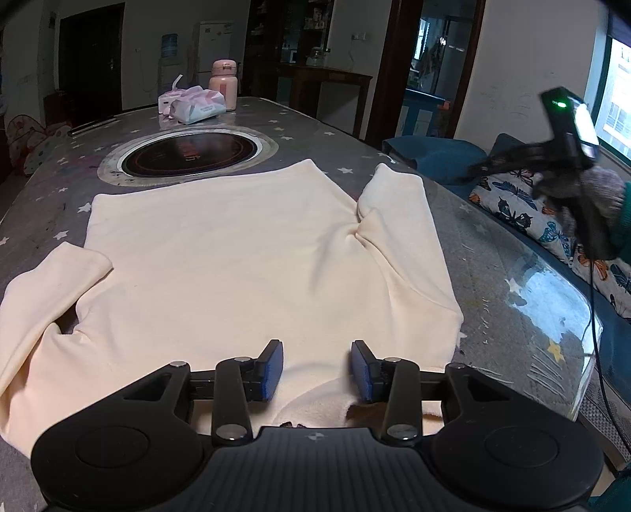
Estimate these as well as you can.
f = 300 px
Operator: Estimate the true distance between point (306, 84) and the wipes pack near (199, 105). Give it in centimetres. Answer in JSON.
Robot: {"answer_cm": 281}
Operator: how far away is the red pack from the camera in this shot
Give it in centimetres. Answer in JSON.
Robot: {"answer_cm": null}
